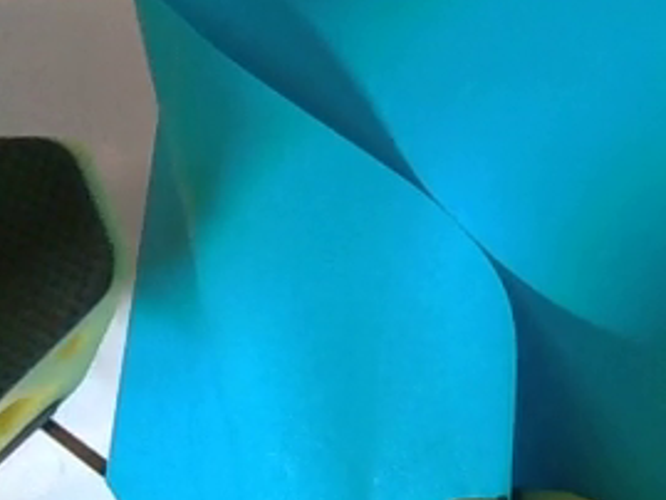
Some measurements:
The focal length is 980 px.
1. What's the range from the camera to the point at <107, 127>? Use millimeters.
162 millimeters.
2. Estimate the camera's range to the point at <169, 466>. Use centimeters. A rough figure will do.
16 centimeters.
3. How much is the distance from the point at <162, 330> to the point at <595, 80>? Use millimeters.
91 millimeters.
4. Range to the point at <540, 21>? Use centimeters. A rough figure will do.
8 centimeters.
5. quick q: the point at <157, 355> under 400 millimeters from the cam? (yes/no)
Yes.
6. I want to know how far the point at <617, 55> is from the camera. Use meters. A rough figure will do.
0.08 meters.
